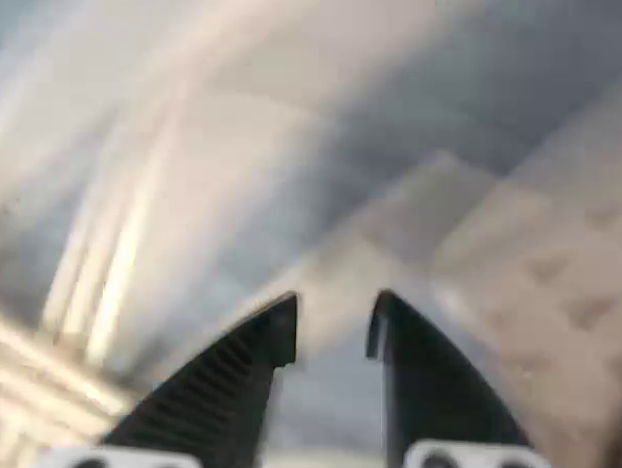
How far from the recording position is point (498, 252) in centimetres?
15.2

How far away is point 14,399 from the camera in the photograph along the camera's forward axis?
19.0cm

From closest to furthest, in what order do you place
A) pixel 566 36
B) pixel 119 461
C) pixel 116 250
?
pixel 119 461, pixel 566 36, pixel 116 250

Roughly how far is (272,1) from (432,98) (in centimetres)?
5.1

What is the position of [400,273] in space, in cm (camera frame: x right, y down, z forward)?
(3.0, 1.3, 15.7)

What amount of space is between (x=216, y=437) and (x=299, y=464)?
13.0 cm

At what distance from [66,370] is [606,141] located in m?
0.202

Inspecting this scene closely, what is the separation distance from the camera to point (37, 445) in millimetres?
199

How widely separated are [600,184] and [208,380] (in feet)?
0.418

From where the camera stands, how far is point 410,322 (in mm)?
113

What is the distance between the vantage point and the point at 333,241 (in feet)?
0.504

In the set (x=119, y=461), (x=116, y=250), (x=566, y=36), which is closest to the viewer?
(x=119, y=461)

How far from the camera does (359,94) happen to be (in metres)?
0.133

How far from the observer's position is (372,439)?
7.51 inches

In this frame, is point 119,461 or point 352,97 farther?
point 352,97

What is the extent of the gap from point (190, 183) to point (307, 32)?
0.057m

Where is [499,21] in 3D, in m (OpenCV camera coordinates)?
(0.050, -0.056, 0.123)

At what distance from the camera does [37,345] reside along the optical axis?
0.177m

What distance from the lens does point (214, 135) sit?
0.461 feet

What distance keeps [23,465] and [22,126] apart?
0.149m

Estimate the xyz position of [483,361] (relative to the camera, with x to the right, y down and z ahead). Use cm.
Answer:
(6.4, 4.7, 17.1)

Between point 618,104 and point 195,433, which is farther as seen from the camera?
point 618,104
